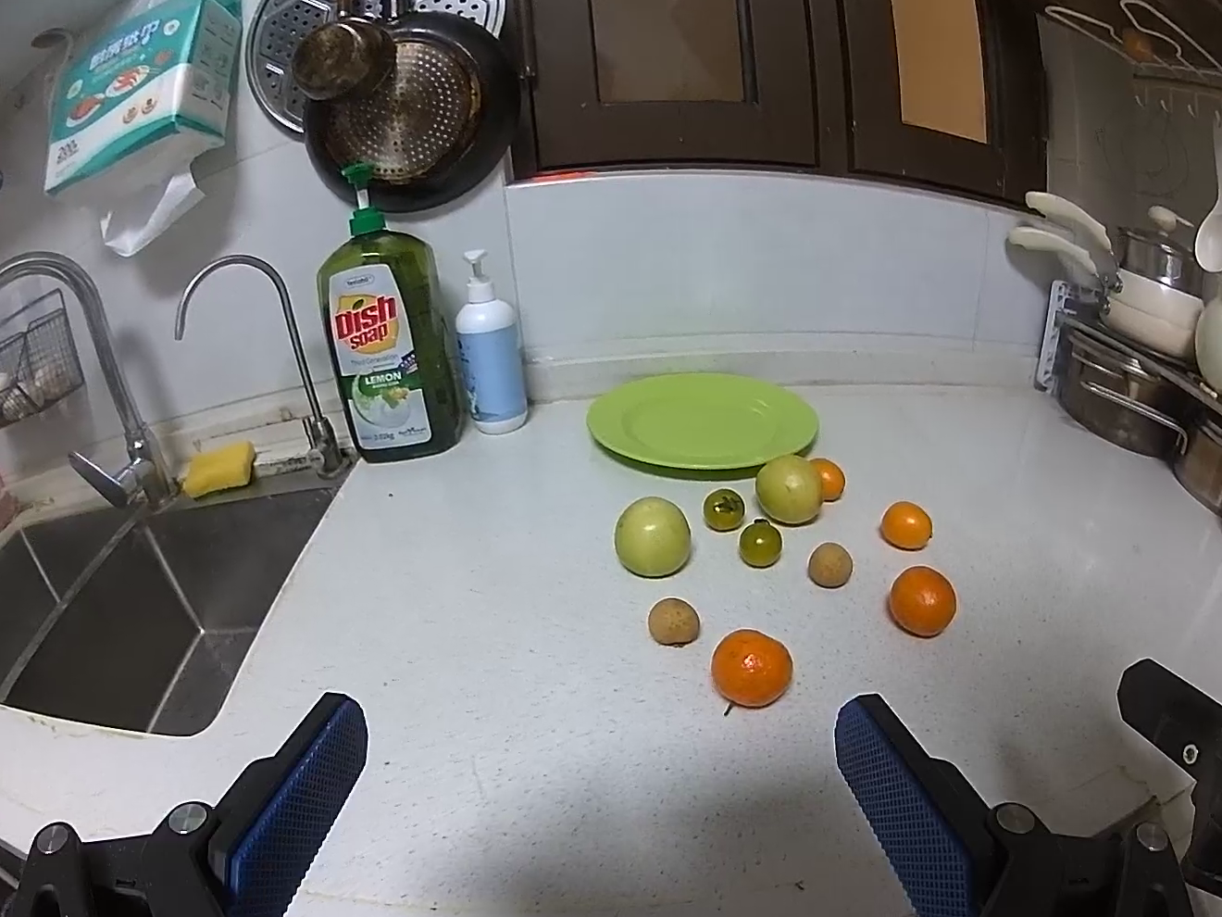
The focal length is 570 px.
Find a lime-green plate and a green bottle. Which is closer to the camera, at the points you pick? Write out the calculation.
Lime-green plate: at (697, 419), depth ≈ 56.0 cm
Green bottle: at (378, 285), depth ≈ 44.5 cm
Depths: 44.5 < 56.0
Closer: green bottle
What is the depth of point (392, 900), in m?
0.201
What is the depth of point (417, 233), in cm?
53.2
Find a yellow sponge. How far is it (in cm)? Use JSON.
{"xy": [218, 470], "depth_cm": 56.8}
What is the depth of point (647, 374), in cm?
63.0
